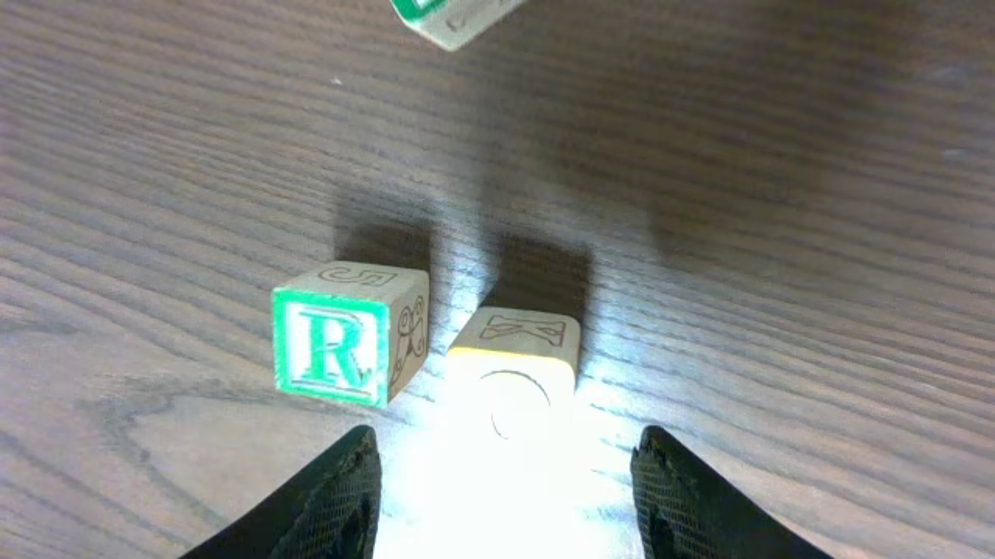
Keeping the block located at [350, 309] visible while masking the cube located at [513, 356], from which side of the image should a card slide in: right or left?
right
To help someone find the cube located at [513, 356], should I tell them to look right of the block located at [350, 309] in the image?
yes
